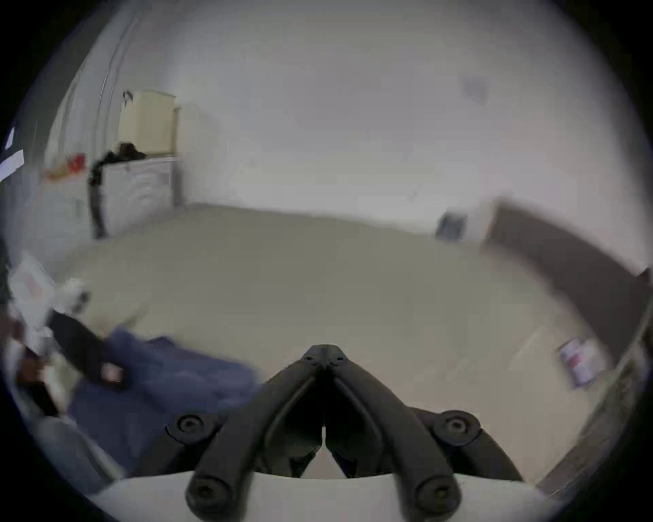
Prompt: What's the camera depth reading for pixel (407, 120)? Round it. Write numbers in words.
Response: Eighty centimetres

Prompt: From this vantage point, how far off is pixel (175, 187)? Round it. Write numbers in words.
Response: One hundred three centimetres

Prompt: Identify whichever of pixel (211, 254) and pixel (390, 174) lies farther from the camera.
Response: Pixel (390, 174)

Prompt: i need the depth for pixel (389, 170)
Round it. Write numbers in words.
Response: Ninety-one centimetres

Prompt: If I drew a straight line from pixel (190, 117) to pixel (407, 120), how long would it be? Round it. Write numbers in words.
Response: One hundred forty centimetres

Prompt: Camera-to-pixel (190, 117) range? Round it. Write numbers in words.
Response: Eighty-seven centimetres

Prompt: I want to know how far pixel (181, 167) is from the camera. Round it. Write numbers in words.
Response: Ninety-nine centimetres

